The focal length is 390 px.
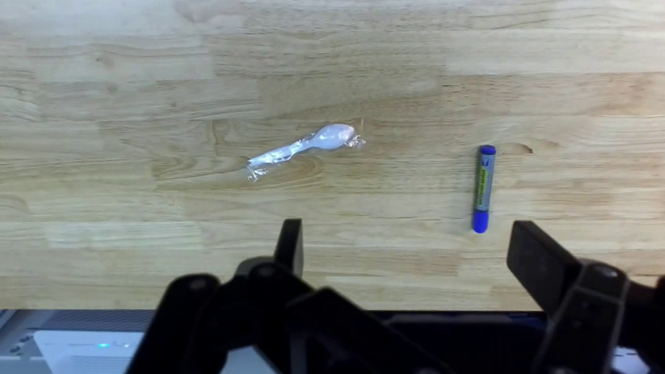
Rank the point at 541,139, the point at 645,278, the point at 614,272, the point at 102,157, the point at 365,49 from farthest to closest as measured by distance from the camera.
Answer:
the point at 645,278 → the point at 102,157 → the point at 541,139 → the point at 365,49 → the point at 614,272

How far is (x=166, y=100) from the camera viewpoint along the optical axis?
498 mm

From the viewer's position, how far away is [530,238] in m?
0.144

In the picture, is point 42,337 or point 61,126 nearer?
point 61,126

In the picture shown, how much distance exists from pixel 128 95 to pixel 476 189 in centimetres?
47.9

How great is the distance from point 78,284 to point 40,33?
39.4 cm

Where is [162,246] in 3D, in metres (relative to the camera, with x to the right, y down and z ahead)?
(-0.263, 0.093, 0.601)

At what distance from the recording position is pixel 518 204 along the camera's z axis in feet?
1.779

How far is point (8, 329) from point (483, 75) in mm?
1077

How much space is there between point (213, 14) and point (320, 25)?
125 mm

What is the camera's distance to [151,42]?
0.468m

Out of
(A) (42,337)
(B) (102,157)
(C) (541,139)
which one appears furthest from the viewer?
(A) (42,337)

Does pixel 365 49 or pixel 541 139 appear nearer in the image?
pixel 365 49

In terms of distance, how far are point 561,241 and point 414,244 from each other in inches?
8.39

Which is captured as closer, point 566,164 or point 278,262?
point 278,262

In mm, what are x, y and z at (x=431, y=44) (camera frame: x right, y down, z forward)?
(117, -168, 454)

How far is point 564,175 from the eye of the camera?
20.43 inches

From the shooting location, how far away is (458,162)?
1.697ft

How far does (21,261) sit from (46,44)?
1.190 ft

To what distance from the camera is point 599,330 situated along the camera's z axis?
0.084 metres

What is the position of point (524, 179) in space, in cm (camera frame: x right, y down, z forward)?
(26.2, -1.0, 52.5)

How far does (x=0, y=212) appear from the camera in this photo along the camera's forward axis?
1.922ft

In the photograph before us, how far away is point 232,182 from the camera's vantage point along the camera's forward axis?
54.5cm
